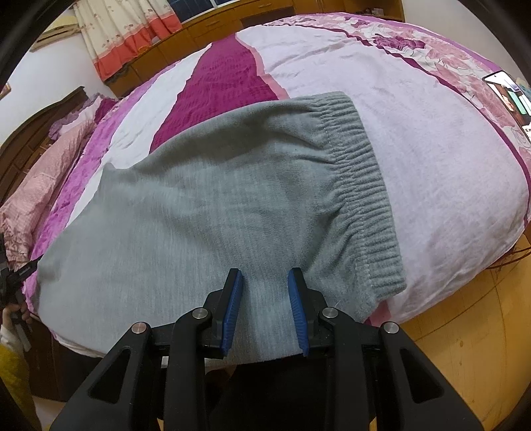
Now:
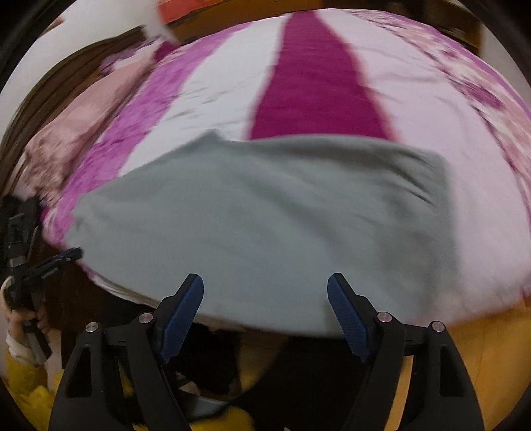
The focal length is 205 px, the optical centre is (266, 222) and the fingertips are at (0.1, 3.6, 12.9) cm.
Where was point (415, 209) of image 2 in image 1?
[308, 179]
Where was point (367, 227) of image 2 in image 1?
[257, 221]
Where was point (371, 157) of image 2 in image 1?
[245, 133]
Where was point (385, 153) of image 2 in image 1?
[259, 119]
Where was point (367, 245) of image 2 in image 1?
[260, 244]
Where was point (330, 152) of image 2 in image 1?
[201, 144]
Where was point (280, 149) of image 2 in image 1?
[159, 161]
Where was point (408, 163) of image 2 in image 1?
[287, 121]
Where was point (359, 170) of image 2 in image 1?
[236, 155]
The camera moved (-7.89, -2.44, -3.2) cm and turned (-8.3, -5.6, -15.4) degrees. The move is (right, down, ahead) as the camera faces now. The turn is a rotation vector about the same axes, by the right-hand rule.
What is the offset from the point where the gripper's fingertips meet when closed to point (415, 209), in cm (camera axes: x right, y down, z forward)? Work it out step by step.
In image 1: (308, 179)
Lens distortion: too large to triangulate
Depth by eye ≈ 13.9 cm
Right of the camera ≈ 12.6 cm
Down from the camera ≈ -1.1 cm
Offset = (right, down, depth) − fingertips = (12.6, -1.1, 13.9) − (0.1, 3.6, 12.9) = (12.5, -4.7, 1.0) cm
If I closed now, would that point be between the fingertips? no
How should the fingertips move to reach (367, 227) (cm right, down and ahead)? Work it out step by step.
In image 1: (257, 221)
Lens distortion: too large to triangulate
Depth by eye ≈ 15.9 cm
Right of the camera ≈ 8.6 cm
Down from the camera ≈ 0.5 cm
Offset = (right, down, depth) − fingertips = (8.6, 0.5, 15.9) − (0.1, 3.6, 12.9) = (8.5, -3.1, 3.0) cm
If I closed now, would that point be between the fingertips? no
